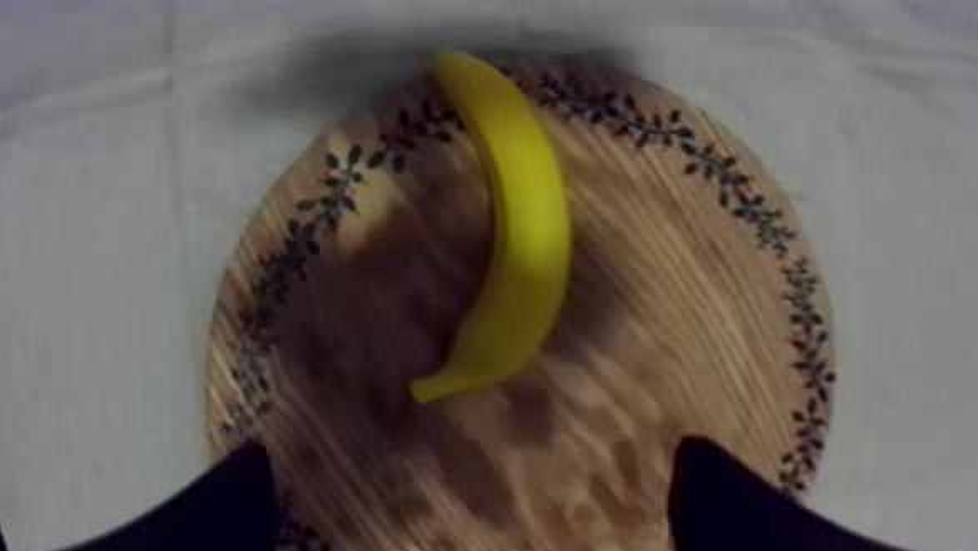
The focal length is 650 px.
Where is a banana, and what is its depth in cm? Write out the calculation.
Pixel: (509, 320)
Opposite edges: (486, 384), (508, 80)
Size in pixels = sqrt((508 - 486)**2 + (384 - 80)**2) = 305 px
Physical size ~ 12.6 cm
Distance = focal length * physical size / size in pixels = 650 * 12.6 / 305 = 26.9 cm
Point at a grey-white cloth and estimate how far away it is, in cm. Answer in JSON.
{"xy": [138, 108], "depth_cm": 25.5}
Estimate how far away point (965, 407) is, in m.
0.341
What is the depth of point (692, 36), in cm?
29.5
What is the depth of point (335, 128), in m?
0.264
